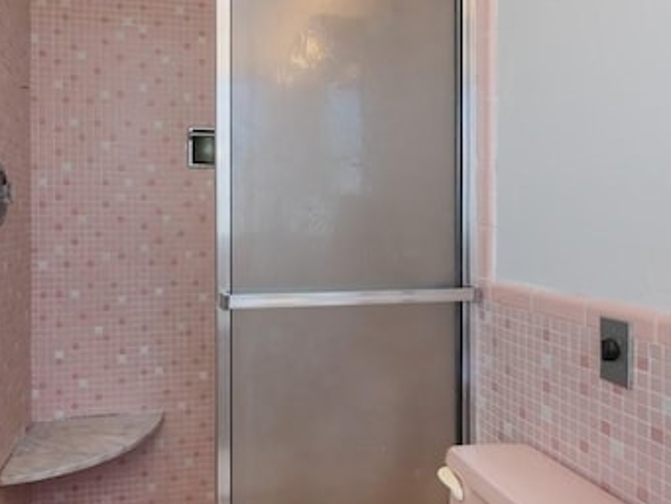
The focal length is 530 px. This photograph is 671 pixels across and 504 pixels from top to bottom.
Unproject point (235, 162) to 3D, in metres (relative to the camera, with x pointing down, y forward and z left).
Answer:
(-0.22, 1.25, 0.25)

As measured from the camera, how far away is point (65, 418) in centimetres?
202

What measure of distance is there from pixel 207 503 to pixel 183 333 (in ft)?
2.35

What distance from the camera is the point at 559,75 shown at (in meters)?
1.14

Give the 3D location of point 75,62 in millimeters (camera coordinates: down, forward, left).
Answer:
(-754, 1954, 1032)

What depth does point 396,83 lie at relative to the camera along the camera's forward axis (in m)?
1.40

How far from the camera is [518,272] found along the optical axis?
51.2 inches

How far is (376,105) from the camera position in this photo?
4.54 feet

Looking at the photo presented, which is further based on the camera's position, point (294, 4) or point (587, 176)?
point (294, 4)

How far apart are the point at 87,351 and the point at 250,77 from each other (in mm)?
1380

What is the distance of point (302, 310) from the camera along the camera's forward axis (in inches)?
52.9

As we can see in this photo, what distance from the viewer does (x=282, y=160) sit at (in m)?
1.30

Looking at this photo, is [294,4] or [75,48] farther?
[75,48]

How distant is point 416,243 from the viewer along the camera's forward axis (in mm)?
1443

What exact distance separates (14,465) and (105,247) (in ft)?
2.70

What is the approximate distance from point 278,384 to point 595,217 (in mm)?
803

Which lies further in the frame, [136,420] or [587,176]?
[136,420]

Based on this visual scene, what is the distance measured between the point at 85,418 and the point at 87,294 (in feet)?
1.61

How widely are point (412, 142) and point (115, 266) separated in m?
1.31

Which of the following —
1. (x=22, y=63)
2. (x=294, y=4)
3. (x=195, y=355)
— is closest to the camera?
(x=294, y=4)

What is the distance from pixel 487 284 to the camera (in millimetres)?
1401

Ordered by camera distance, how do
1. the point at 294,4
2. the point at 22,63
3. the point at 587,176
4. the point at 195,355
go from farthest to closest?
the point at 195,355 > the point at 22,63 > the point at 294,4 > the point at 587,176

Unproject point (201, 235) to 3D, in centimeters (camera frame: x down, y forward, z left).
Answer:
(-7, 217, 57)
